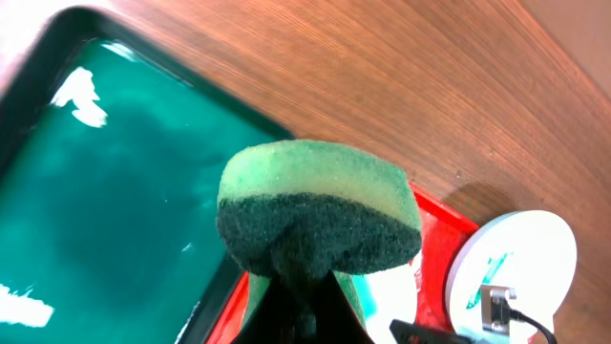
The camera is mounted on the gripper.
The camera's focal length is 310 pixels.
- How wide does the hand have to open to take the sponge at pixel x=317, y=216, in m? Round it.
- 0.05 m
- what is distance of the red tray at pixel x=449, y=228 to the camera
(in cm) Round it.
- 36 cm
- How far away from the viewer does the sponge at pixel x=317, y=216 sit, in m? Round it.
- 0.07 m
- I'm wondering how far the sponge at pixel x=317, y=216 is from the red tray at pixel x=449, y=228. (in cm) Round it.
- 34 cm
